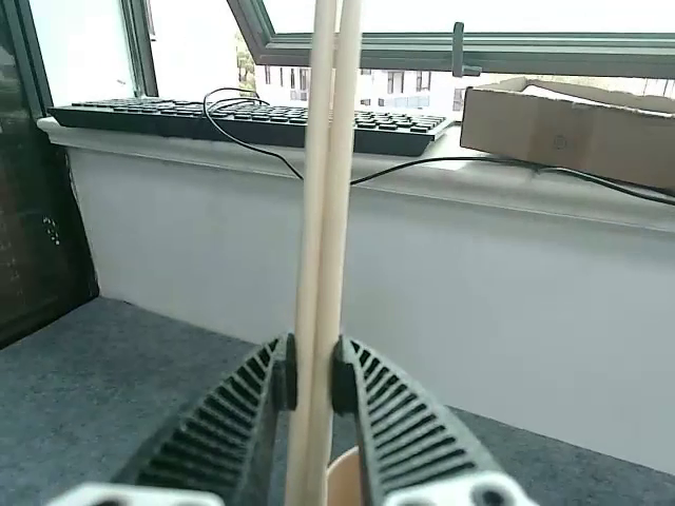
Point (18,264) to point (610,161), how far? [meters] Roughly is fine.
They're about 0.75 meters apart.
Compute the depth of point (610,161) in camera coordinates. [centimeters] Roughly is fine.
I'd say 37 centimeters.
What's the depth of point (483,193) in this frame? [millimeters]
Point (483,193) sits about 422 millimeters away.
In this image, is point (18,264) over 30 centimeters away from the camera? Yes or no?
Yes
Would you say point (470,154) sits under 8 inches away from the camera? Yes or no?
No
